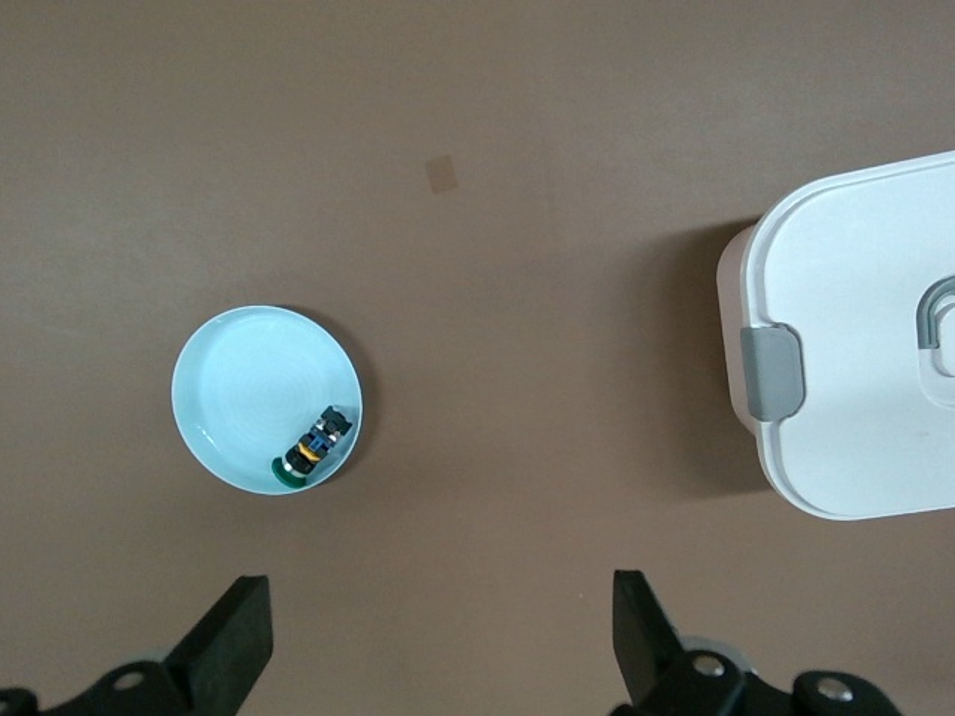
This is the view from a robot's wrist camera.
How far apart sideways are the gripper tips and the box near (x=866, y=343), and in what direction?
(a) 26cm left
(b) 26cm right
b

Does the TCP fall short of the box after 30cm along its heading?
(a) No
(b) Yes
a

